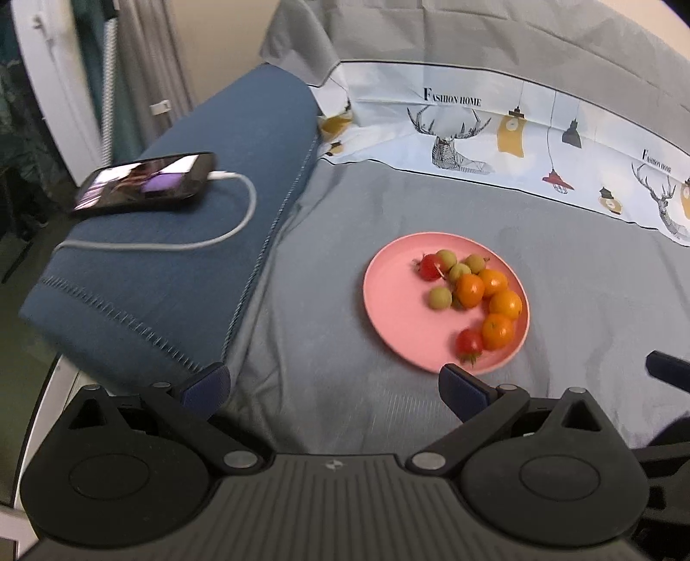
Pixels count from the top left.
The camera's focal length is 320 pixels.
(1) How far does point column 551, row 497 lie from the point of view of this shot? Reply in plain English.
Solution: 41 mm or so.
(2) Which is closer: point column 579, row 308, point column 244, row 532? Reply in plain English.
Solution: Point column 244, row 532, I think.
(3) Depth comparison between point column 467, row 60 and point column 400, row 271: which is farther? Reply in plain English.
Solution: It would be point column 467, row 60.
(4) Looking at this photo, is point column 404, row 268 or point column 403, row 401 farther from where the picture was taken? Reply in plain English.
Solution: I think point column 404, row 268.
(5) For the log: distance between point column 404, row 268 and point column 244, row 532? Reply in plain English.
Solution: Roughly 361 mm.
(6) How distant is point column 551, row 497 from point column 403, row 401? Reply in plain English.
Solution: ~258 mm
